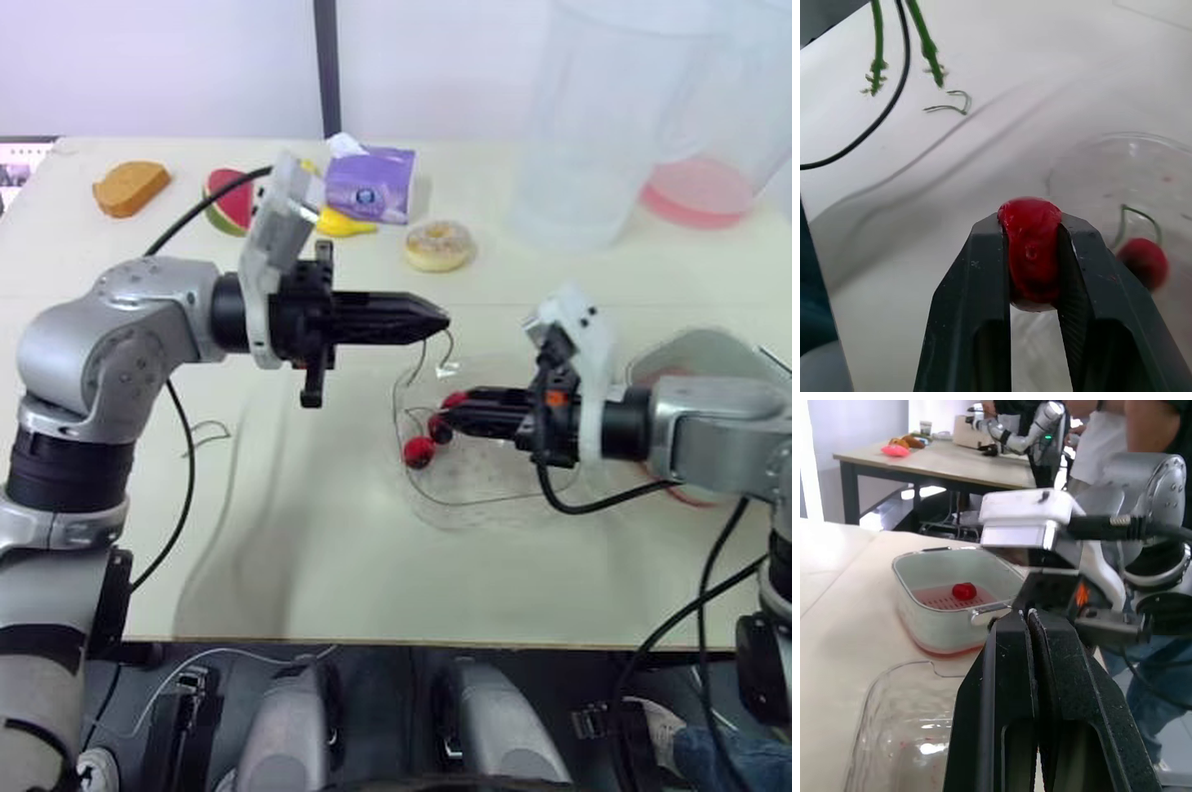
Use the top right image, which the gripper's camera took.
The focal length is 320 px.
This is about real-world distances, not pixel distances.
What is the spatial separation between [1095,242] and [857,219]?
278 mm

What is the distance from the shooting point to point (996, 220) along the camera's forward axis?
8.6 cm

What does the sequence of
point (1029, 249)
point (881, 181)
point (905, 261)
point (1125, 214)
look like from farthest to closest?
1. point (881, 181)
2. point (905, 261)
3. point (1125, 214)
4. point (1029, 249)

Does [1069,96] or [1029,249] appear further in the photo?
[1069,96]

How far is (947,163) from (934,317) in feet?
0.81

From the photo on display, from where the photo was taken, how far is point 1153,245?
179 mm

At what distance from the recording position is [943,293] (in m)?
0.07

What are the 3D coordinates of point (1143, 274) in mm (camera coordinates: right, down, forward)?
(80, 43, 172)

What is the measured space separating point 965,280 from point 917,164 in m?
0.26

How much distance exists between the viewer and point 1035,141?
277 mm

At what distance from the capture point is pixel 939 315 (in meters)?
0.06

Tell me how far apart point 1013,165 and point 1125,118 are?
9.7 cm

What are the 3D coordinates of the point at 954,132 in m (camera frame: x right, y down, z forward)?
(-0.041, -0.062, 0.317)

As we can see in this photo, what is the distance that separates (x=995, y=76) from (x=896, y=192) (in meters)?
0.16

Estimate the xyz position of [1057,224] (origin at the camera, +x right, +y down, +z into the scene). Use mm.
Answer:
(16, 7, 81)

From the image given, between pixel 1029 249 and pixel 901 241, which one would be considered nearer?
pixel 1029 249

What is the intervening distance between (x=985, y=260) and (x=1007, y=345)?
0.02 metres

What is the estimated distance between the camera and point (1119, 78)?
279 millimetres

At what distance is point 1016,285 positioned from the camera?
0.08 m

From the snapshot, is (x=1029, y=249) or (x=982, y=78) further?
(x=982, y=78)

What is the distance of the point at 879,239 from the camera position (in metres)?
0.28

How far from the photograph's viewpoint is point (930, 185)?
293 mm

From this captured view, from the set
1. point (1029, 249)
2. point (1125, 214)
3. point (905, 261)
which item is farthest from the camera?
point (905, 261)
